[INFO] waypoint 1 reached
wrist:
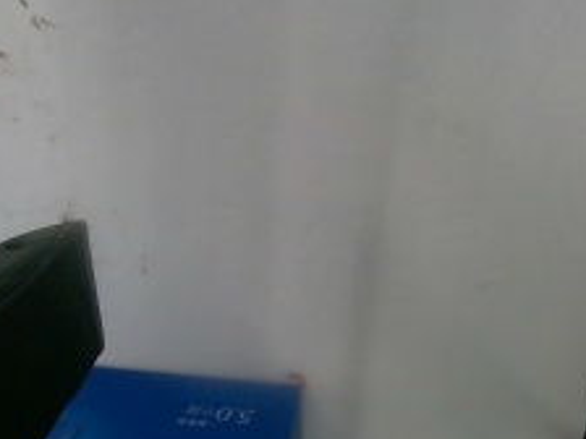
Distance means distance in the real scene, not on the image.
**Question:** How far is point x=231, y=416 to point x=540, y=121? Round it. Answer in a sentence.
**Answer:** They're about 19 cm apart.

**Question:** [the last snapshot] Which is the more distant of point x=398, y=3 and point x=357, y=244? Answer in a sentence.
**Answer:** It's point x=357, y=244.

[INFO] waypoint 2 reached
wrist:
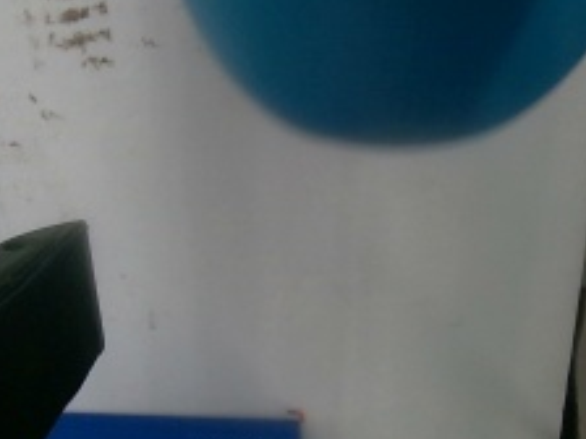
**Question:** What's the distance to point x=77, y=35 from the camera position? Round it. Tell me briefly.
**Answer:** About 26 cm.

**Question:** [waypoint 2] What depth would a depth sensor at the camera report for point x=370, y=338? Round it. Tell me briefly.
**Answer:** Somewhere near 29 cm.

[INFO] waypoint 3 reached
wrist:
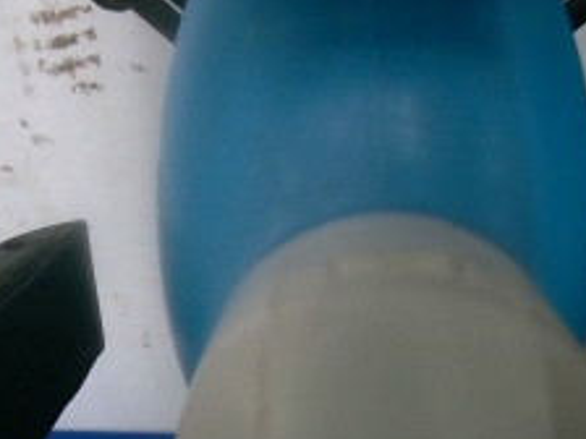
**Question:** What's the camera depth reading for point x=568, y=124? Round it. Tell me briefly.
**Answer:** Around 7 cm.

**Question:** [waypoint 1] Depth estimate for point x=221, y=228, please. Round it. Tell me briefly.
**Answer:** Looks like 26 cm.

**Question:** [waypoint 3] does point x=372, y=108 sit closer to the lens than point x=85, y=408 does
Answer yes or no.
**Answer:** yes

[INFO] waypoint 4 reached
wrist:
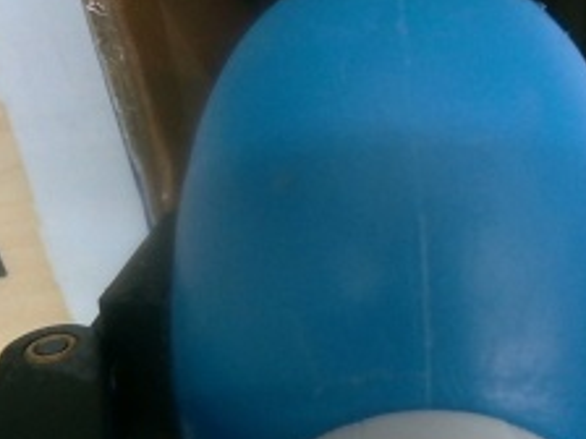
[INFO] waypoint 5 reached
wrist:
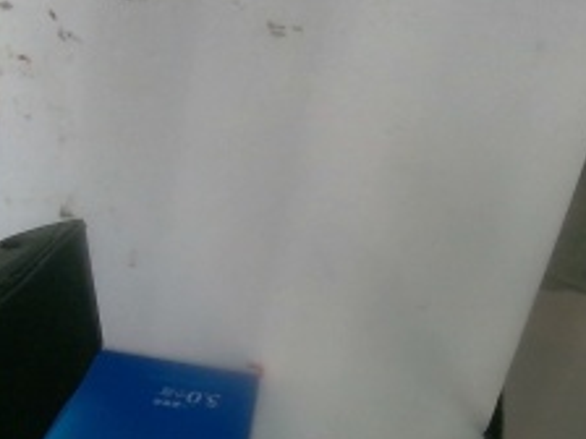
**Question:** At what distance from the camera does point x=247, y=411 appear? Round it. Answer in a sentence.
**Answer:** I'd say 30 cm.

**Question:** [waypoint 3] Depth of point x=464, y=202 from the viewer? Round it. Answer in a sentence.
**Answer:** The depth is 7 cm.

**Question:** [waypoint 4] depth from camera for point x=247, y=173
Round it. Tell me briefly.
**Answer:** Looks like 7 cm.

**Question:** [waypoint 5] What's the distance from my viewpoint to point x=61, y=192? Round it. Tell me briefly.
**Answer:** Somewhere near 29 cm.

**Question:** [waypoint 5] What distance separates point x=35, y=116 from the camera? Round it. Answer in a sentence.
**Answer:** I'd say 28 cm.

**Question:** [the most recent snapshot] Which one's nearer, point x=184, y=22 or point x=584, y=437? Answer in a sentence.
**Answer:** Point x=184, y=22 is closest.

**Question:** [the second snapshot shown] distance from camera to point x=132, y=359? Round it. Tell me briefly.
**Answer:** Somewhere near 31 cm.

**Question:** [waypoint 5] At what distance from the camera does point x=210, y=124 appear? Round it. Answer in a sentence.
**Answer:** I'd estimate 28 cm.

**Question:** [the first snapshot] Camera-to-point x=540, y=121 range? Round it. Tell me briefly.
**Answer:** Approximately 23 cm.

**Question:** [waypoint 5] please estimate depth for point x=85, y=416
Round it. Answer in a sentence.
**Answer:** It's about 27 cm away.

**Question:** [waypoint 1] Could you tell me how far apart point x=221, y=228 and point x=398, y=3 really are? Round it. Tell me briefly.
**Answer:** 12 cm

